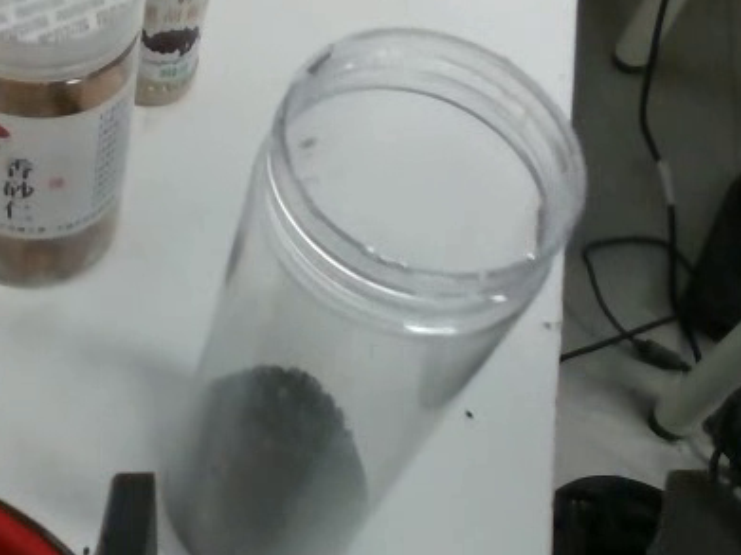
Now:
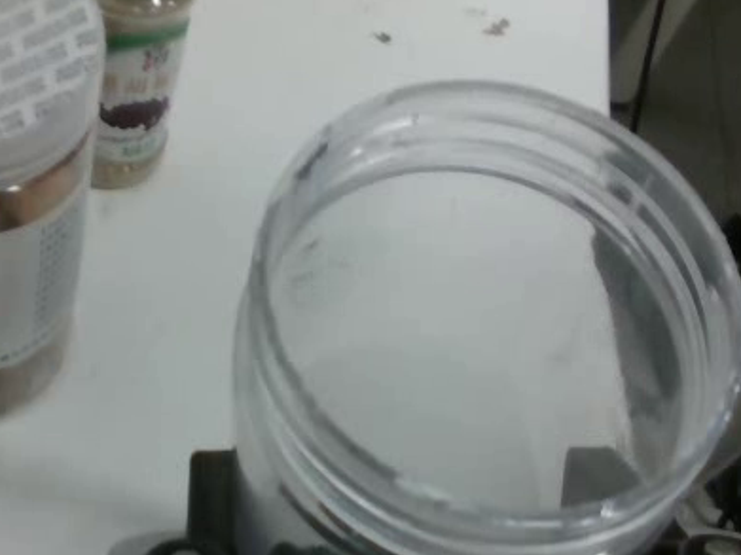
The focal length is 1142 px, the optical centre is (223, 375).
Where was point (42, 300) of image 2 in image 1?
[98, 177]
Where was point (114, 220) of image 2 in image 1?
[153, 132]
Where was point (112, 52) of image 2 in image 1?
out of view
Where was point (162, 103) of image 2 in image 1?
[193, 32]
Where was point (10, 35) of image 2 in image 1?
out of view
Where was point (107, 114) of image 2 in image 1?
[148, 40]
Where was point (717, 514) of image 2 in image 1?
[712, 450]
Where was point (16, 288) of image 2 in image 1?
[79, 164]
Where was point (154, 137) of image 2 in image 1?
[187, 62]
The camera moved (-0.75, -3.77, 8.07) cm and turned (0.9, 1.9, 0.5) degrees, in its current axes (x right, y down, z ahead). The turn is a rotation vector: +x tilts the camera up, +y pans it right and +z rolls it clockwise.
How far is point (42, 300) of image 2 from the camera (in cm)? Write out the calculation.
Same point in image 1: (98, 177)
Lens distortion: small
Corrected for the turn = (98, 177) rotated by (-0.9, -1.9, -0.5) degrees = (58, 196)
Parallax in y = 196 - 300 = -104 px
Pixels from centre = 196 - 375 = -179 px
Depth = (focal length * move down - pixels from centre * move ahead) / parallax = (1142 * (-3.77) - (-179) * 8.07) / (-104) = (-4305.34 - (-1444.53)) / (-104) = -2860.81 / (-104) = 27.5 cm
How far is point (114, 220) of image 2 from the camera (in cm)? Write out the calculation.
Same point in image 1: (153, 132)
Lens distortion: small
Corrected for the turn = (153, 132) rotated by (-0.9, -1.9, -0.5) degrees = (113, 151)
Parallax in y = 151 - 220 = -69 px
Pixels from centre = 151 - 375 = -224 px
Depth = (focal length * move down - pixels from centre * move ahead) / parallax = (1142 * (-3.77) - (-224) * 8.07) / (-69) = (-4305.34 - (-1807.68)) / (-69) = -2497.66 / (-69) = 36.2 cm
